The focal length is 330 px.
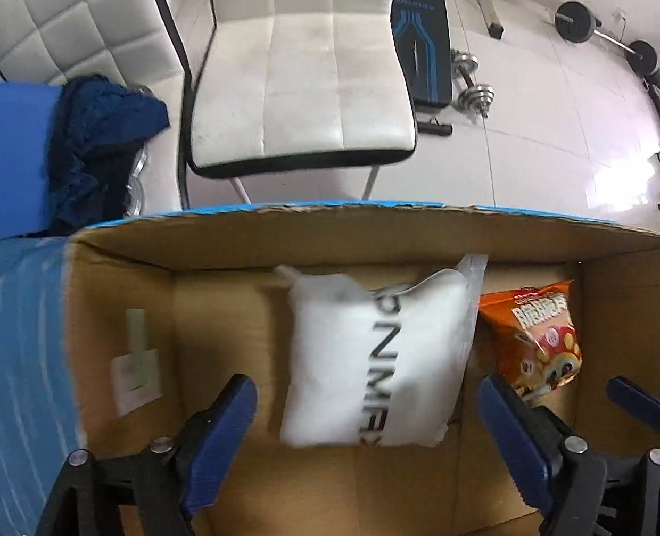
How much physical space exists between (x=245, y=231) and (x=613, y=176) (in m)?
1.708

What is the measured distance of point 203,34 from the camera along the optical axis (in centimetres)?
84.8

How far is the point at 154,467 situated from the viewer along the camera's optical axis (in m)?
0.065

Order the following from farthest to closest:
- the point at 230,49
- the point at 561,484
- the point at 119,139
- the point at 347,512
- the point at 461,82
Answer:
the point at 461,82
the point at 230,49
the point at 119,139
the point at 347,512
the point at 561,484

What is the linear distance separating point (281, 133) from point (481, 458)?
1.824 feet

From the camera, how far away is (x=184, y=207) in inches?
21.39

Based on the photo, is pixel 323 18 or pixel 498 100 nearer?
pixel 323 18

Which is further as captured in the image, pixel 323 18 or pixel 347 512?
pixel 323 18

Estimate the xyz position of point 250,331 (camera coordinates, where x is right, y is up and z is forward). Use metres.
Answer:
(-0.051, -0.040, 0.203)

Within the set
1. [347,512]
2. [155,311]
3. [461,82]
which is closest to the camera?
[155,311]

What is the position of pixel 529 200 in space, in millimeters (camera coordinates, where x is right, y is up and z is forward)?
(715, 253, 1010)

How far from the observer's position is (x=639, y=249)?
148 mm

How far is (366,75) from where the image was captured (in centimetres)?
56.4

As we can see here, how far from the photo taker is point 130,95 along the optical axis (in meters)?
0.491

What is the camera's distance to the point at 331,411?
0.501 feet

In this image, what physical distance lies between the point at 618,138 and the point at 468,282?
1.814m

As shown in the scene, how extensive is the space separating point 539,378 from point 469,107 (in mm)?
1114

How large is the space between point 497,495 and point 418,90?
1066 millimetres

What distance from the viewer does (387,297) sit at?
0.149 m

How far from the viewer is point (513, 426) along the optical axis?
7.7 cm

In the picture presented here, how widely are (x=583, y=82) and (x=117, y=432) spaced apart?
201.8cm

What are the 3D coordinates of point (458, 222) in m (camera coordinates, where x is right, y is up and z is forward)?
(0.049, 0.018, 0.118)

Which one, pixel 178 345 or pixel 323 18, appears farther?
pixel 323 18
